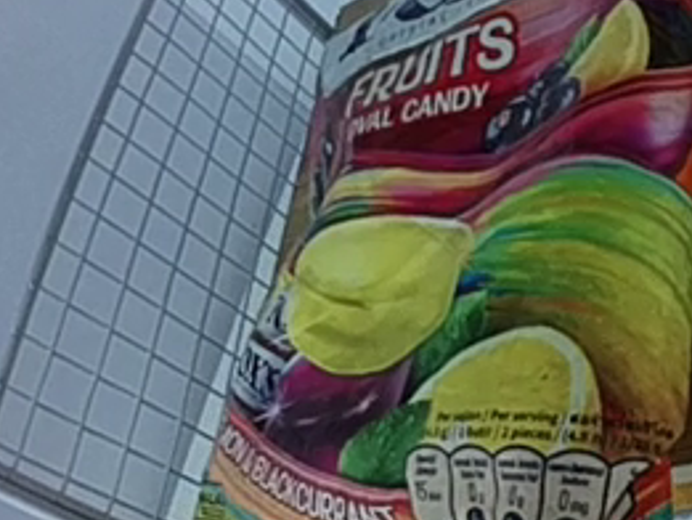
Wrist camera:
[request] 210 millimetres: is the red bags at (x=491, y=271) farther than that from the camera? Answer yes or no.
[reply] No
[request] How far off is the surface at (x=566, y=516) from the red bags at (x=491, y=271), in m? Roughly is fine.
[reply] Taking depth into account, the red bags at (x=491, y=271) and the surface at (x=566, y=516) are 0.04 metres apart.
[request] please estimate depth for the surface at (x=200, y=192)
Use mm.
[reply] Along the camera's viewing axis, the surface at (x=200, y=192) is 744 millimetres out.
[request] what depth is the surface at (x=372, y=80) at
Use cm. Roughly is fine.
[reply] The depth of the surface at (x=372, y=80) is 21 centimetres.
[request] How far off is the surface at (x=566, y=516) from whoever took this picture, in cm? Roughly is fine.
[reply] Seen from the camera, the surface at (x=566, y=516) lies at a depth of 12 centimetres.
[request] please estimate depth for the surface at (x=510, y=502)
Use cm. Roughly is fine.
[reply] The camera sees the surface at (x=510, y=502) at a depth of 13 centimetres.
